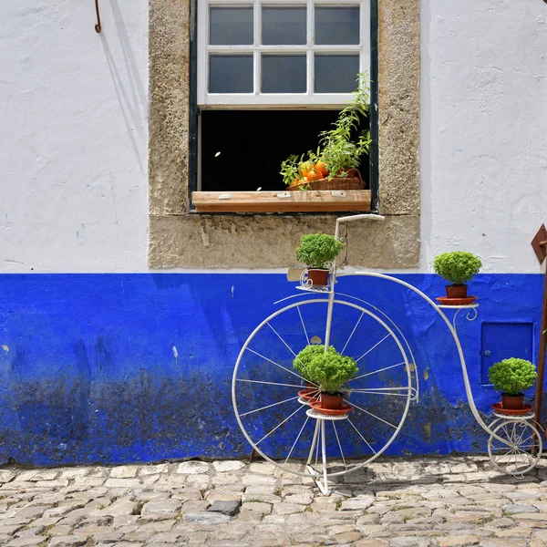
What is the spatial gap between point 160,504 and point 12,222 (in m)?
2.05

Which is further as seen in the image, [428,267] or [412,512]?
[428,267]

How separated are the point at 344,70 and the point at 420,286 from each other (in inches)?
58.8

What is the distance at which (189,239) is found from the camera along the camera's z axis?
4.95 metres

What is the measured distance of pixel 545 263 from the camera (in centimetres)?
493

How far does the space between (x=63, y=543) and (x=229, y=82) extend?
2974mm

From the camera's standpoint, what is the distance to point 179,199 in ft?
16.2

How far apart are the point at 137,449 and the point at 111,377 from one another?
1.59 feet

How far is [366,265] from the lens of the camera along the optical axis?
495 cm

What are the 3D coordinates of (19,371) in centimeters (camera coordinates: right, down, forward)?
(-162, 62, 495)

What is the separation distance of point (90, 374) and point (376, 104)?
2515 mm

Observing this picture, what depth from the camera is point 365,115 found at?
16.5 feet

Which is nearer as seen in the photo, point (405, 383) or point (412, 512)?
point (412, 512)

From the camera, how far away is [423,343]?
4949 millimetres

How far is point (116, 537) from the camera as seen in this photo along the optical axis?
364 cm

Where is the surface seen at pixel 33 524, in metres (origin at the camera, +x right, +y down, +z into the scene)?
(-1.20, 1.25, 3.87)

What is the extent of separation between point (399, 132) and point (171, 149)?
146 cm

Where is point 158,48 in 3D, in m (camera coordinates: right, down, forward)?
(-0.73, -1.43, 4.94)

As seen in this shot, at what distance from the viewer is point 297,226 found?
4.95 metres

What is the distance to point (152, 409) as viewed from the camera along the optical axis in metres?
4.95
